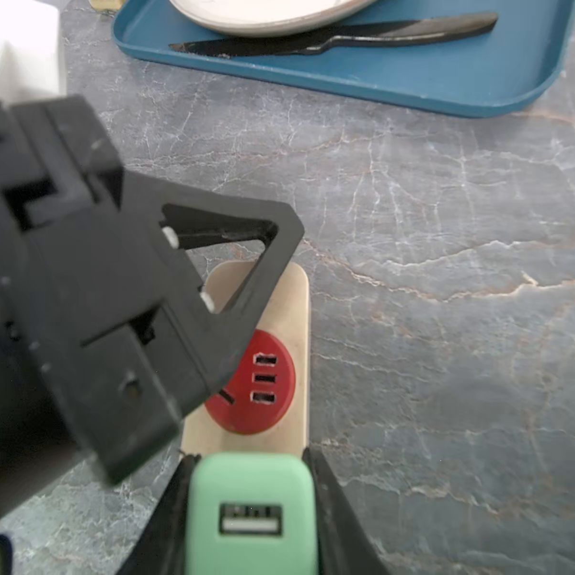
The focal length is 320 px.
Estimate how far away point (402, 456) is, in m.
0.129
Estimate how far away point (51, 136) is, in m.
0.061
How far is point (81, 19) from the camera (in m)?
0.302
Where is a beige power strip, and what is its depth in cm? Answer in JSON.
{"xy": [286, 316], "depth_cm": 13.9}
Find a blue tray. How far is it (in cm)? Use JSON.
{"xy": [481, 76], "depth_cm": 18.3}
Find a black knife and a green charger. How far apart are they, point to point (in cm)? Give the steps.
Black knife: pixel (405, 32), depth ~ 20.1 cm
Green charger: pixel (251, 513), depth ~ 6.7 cm
Offset in the image plane ~ 21.5 cm
Depth offset = 20.1 - 6.7 = 13.4 cm
Total distance = sqrt(offset in the image plane**2 + depth offset**2) = sqrt(21.5**2 + 13.4**2) = 25.3 cm
